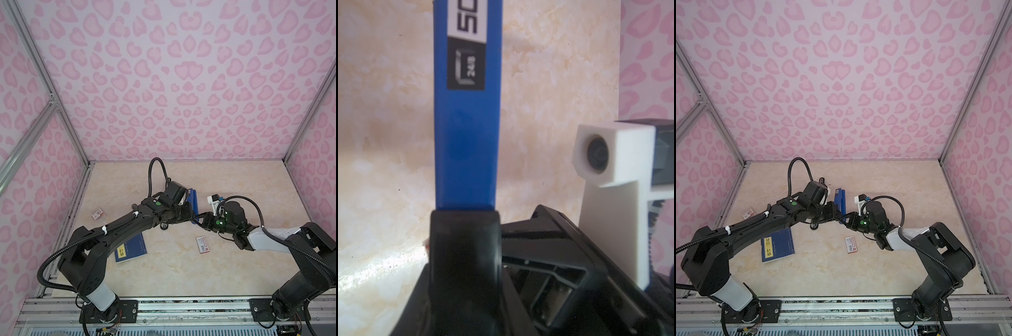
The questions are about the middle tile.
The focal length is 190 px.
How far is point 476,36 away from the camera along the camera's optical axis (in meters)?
0.065

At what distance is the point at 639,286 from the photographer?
122 mm

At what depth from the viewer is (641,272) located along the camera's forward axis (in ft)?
0.404

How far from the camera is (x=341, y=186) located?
14.3 cm

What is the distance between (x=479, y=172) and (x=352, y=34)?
18.8 centimetres

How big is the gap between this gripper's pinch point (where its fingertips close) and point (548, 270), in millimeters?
50

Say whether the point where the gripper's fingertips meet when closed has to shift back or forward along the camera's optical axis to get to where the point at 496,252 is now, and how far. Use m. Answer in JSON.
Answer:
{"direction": "back", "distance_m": 0.020}

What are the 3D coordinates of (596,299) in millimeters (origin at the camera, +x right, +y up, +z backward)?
(50, -71, -124)

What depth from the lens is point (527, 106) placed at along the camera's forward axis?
31.8 centimetres

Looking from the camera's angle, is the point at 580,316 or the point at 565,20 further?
the point at 565,20

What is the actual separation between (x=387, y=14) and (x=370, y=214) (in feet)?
0.619

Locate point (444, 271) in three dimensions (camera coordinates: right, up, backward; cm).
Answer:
(-2.3, -3.6, -6.6)

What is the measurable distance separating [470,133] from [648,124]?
0.319 ft

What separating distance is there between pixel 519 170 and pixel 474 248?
247 mm

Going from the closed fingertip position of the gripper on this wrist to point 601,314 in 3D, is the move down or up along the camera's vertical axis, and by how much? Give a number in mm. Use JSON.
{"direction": "down", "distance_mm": 27}

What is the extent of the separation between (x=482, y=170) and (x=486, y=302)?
0.152ft

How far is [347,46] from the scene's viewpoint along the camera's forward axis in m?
0.142

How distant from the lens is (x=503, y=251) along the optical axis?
11.3 cm

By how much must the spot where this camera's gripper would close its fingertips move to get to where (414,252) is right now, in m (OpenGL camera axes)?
(-0.081, -0.040, -0.105)

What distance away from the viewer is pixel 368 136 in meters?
0.157

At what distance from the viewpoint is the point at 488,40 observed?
0.066 m

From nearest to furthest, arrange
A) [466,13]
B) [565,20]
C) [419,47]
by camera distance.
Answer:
[466,13], [419,47], [565,20]

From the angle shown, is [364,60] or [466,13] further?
[364,60]

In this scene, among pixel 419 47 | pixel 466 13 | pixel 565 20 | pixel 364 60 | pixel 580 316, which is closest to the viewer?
pixel 466 13

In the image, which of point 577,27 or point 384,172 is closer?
point 384,172

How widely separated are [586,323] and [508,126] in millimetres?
225

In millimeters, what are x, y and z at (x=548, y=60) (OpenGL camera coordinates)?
(67, 173, -349)
